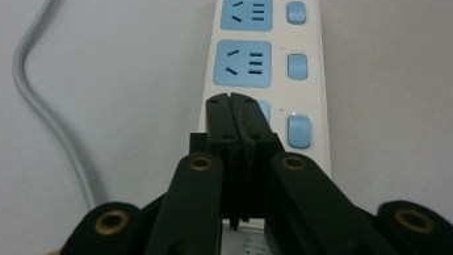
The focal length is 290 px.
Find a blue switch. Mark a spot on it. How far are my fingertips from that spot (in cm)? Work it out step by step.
Where the fingertips would meet: pixel (230, 116), depth ≈ 11.4 cm
Blue switch: pixel (297, 121), depth ≈ 16.0 cm
Forward = object depth − fingertip depth = 16.0 − 11.4 = 4.6 cm
Right of the fingertips ≈ 4.2 cm
Down from the fingertips ≈ 0.6 cm
Distance = √(forward² + right² + down²) = √(4.6² + 4.2² + 0.6²) = 6.3 cm
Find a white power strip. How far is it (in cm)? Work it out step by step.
Position in the image: (264, 58)
Edge pixels: (206, 78), (323, 78)
Size in the image = 323 − 206 = 117 px
Physical size ≈ 7.1 cm
Distance = focal length × physical size ÷ size in the image = 290 × 7.1 ÷ 117 = 17.6 cm
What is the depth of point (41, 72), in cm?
22.7
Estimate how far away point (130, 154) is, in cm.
18.9
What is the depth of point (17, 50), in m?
0.235
